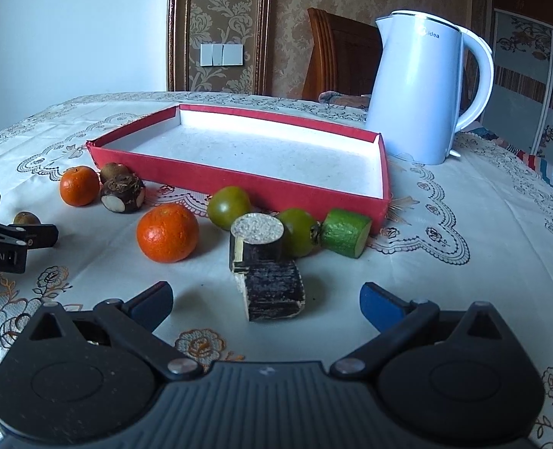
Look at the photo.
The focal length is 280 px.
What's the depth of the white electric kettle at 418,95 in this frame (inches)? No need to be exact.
14 inches
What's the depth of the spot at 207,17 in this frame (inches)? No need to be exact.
33 inches
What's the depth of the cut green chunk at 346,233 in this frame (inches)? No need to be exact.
7 inches
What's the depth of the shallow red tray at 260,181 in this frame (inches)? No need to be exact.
9 inches
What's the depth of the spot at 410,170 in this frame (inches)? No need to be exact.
14 inches
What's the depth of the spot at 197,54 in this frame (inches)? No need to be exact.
35 inches
